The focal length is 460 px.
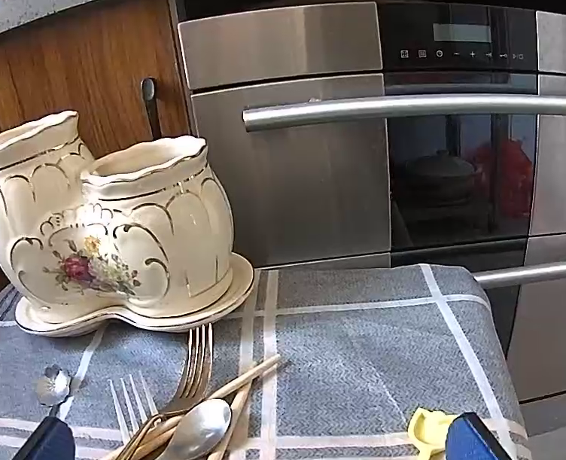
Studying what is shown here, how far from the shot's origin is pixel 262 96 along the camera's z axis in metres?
0.464

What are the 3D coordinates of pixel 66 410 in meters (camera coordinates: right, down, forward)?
(-0.131, 0.106, 0.242)

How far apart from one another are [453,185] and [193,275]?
360 mm

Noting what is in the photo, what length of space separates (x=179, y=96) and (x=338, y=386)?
339 millimetres

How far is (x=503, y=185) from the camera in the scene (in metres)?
0.519

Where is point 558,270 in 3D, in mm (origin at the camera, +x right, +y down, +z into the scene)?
(354, 40, 517)

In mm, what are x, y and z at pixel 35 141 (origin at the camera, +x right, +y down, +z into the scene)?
(-148, -58, 249)

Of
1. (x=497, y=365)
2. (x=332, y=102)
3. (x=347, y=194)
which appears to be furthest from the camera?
(x=347, y=194)

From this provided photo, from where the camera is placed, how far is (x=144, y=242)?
0.255m

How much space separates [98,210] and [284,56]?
0.274 meters

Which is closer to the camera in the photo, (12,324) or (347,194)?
(12,324)

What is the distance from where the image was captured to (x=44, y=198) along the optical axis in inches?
10.16

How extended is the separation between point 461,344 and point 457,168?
0.994 feet

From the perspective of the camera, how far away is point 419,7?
17.04 inches

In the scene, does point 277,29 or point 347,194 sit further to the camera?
point 347,194

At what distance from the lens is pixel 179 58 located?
0.447 meters

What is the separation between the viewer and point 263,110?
1.406 feet

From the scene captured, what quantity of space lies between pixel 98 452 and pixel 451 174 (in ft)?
1.502

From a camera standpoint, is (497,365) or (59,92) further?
(59,92)

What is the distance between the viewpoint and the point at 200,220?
0.878ft

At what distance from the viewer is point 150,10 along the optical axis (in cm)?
41.8

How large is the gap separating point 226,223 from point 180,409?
0.384 ft

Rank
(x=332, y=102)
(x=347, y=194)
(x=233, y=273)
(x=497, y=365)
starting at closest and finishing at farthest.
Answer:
(x=497, y=365)
(x=233, y=273)
(x=332, y=102)
(x=347, y=194)
